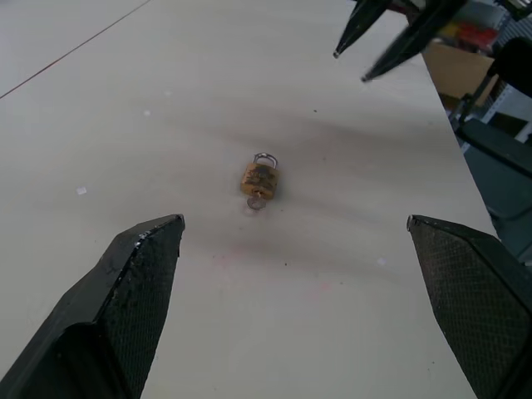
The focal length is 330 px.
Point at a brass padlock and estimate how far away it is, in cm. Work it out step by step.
Pixel: (259, 180)
Edges: (244, 176), (276, 186)
Size in pixels = √((276 - 244)² + (186 - 176)²) = 34 px
Real size ≈ 2.2 cm
Distance = focal length × real size / size in pixels = 330 × 2.2 / 34 = 21.4 cm
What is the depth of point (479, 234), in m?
0.077
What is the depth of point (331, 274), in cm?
18.2
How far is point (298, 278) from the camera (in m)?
0.177
